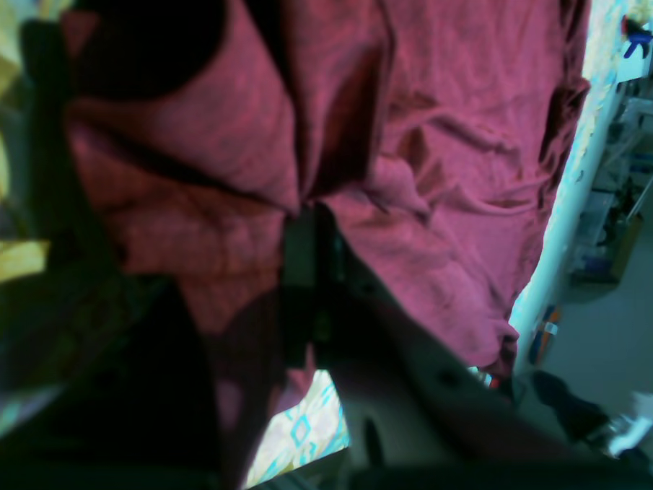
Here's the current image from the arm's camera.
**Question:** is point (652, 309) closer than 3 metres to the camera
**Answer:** yes

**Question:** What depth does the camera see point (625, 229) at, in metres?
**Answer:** approximately 1.497 metres

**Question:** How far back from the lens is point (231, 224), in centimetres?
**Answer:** approximately 9.0 centimetres

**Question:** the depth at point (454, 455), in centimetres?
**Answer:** approximately 5.6 centimetres

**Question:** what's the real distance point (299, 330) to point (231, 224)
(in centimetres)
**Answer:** approximately 3.0 centimetres

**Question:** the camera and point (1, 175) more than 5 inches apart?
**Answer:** no

